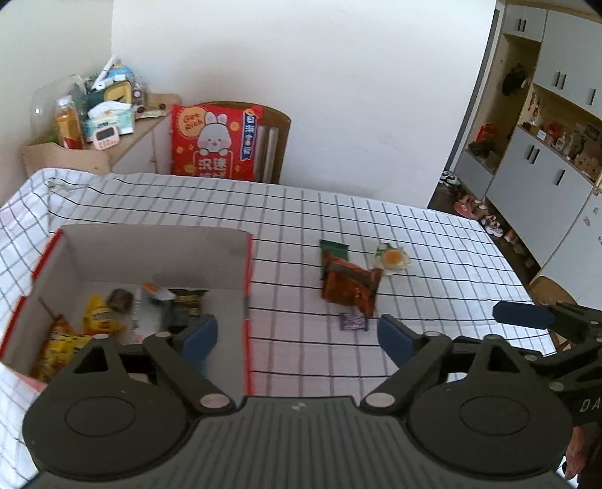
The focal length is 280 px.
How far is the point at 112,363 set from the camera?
66 millimetres

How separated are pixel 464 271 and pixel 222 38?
1.112 m

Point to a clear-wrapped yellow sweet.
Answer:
(393, 257)

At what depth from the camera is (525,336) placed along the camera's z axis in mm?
396

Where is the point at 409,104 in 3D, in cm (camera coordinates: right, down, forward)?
(48.6, -63.5, 103.8)

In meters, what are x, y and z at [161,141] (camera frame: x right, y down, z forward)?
(-0.488, -0.393, 0.873)

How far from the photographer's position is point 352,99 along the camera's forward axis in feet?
3.383

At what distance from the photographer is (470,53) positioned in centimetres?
83.7

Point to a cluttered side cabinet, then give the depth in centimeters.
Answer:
[94,113], 60.6 centimeters

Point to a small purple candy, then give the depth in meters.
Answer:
(353, 322), 0.377 meters

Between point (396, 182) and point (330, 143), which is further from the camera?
point (396, 182)

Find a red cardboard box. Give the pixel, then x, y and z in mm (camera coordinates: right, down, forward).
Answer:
(247, 271), at (-53, 21, 287)

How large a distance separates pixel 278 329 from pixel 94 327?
9.41 inches

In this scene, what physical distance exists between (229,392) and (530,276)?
2492mm

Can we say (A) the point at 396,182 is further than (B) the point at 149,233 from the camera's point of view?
Yes

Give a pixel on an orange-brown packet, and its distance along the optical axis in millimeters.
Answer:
(352,286), 378 millimeters

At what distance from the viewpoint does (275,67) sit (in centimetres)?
93.2

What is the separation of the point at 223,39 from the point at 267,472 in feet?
3.932

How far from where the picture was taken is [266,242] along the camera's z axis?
477 mm

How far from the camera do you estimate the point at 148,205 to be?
0.503 meters

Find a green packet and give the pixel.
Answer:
(333,248)

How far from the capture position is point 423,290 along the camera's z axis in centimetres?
45.0
